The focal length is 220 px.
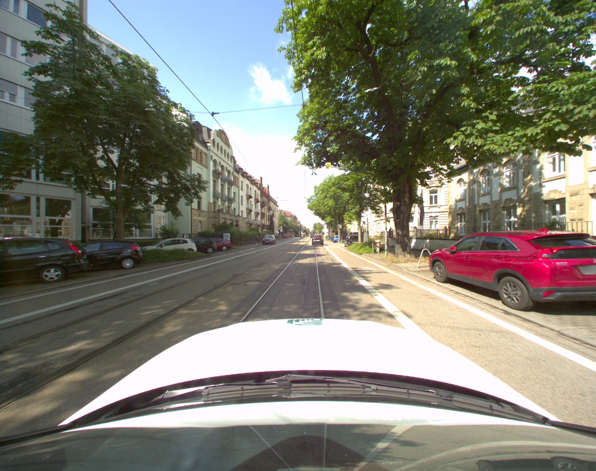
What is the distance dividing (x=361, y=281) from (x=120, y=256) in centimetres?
1146

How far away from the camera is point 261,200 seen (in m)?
73.9

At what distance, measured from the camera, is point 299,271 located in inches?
378

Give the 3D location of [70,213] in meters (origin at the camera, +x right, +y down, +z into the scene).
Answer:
(-16.81, -1.45, 16.18)

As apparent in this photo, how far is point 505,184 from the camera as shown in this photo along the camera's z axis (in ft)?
58.2

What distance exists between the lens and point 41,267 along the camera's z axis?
768cm

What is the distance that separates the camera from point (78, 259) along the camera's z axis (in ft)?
27.3

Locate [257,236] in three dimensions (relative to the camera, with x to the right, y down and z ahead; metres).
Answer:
(-7.59, 0.41, 37.94)

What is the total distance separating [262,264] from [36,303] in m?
7.82

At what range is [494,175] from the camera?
1851 centimetres

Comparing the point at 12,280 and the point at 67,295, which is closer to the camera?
the point at 67,295

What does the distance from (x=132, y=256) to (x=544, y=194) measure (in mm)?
24914

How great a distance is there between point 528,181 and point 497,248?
49.4 feet

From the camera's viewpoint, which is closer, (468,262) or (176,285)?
(468,262)

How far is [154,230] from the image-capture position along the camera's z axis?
24.1m

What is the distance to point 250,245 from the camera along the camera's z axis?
108ft

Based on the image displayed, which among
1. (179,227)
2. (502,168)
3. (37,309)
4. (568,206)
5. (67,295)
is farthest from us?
(179,227)

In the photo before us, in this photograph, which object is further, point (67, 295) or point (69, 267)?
point (69, 267)

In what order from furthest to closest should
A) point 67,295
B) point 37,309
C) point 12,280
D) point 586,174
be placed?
1. point 586,174
2. point 12,280
3. point 67,295
4. point 37,309

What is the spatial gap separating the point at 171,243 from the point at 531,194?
1051 inches

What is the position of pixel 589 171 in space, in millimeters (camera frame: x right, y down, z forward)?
(15715, -3354, 12187)

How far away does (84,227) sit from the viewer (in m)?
19.2

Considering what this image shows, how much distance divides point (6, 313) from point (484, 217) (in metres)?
27.7
